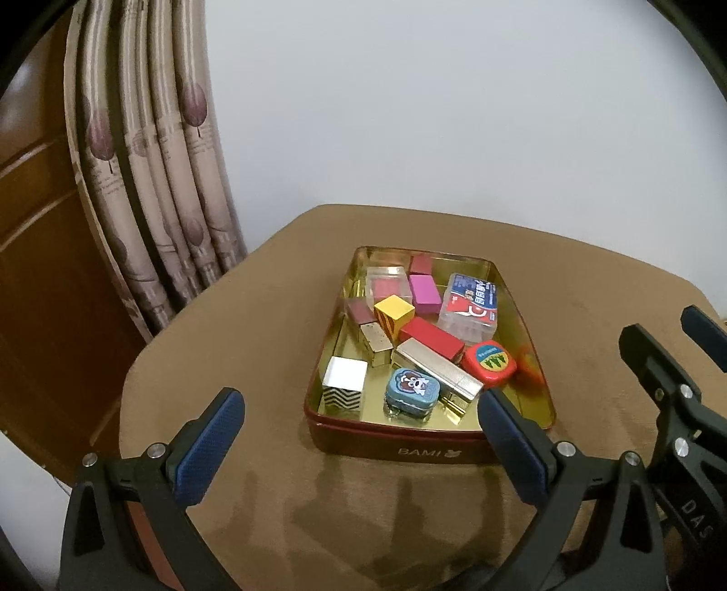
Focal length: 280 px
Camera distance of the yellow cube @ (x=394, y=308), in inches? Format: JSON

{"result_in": 10.8}

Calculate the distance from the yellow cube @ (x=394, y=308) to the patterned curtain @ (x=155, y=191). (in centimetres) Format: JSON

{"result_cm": 69.2}

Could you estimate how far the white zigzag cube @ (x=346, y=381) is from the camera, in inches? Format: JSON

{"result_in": 7.9}

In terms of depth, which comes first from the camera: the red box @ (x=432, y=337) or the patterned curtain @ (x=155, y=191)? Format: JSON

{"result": "red box"}

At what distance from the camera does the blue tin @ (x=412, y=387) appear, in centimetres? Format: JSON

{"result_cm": 20.3}

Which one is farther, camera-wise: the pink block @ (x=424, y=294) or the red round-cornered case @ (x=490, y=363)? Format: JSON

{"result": "pink block"}

